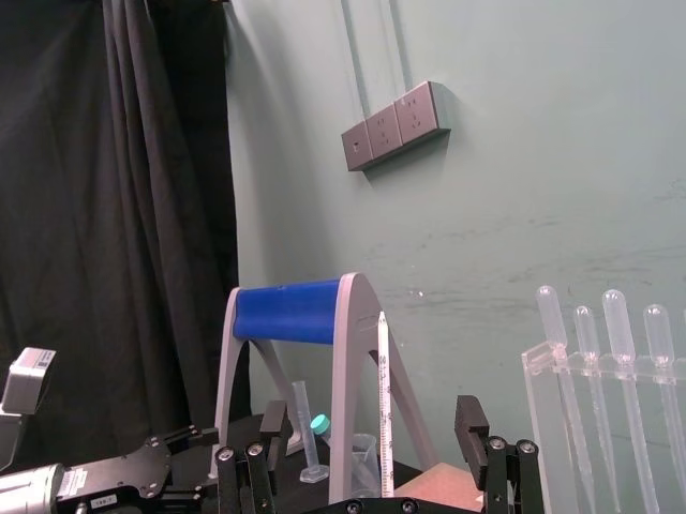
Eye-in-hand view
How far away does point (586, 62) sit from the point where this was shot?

Approx. 0.568 m

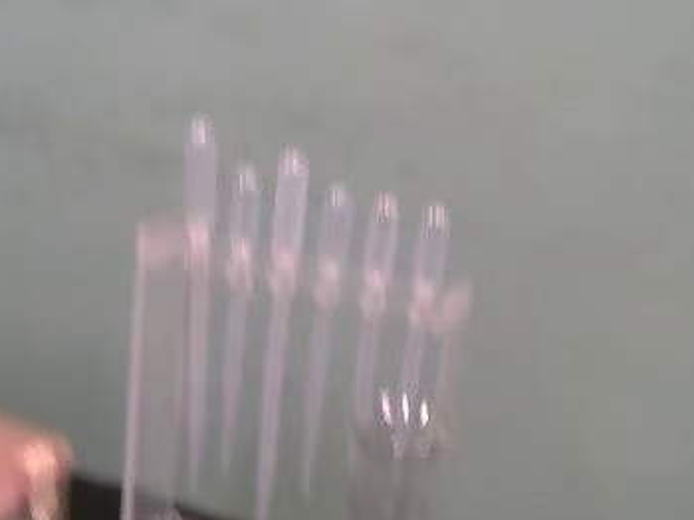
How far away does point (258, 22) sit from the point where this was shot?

Approx. 0.689 m

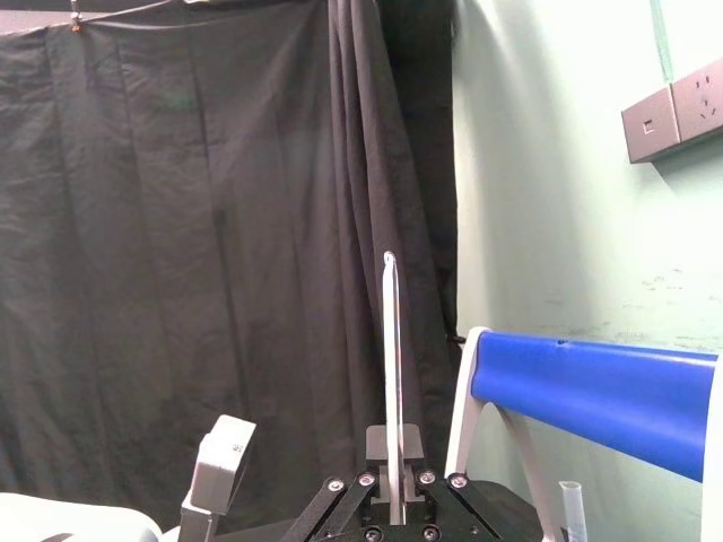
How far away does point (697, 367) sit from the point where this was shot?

Approx. 0.248 m

